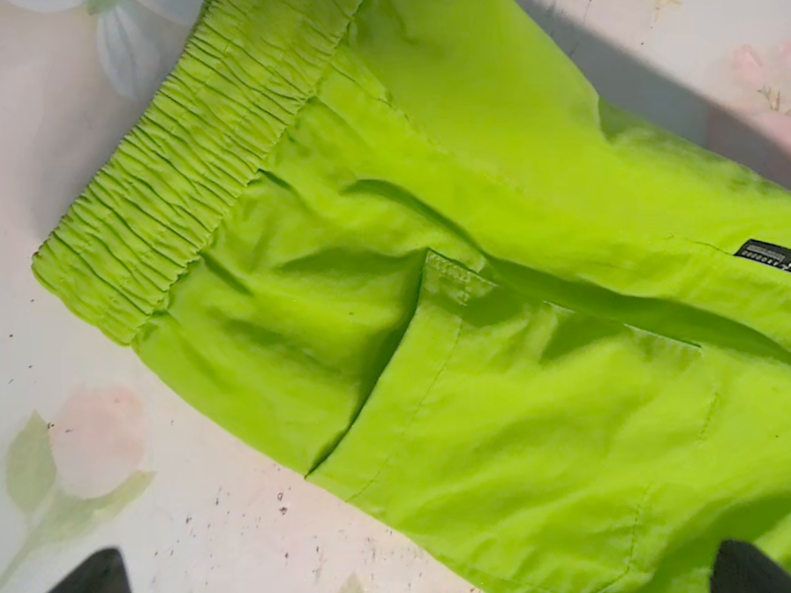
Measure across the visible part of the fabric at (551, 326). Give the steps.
Actual size ≈ 22.1 cm
Edge pixels: (407, 534), (680, 140)
Apparent size = √((680 − 407)² + (534 − 140)²) = 479 px
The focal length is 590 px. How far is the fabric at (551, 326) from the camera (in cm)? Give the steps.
Depth = focal length × actual size ÷ apparent size = 590 × 22.1 ÷ 479 = 27.2 cm
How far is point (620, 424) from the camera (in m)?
0.301
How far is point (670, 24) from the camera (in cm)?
36.2
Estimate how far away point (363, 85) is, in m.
0.268
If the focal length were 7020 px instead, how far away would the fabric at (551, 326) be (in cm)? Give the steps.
Depth = focal length × actual size ÷ apparent size = 7020 × 22.1 ÷ 479 = 323.9 cm
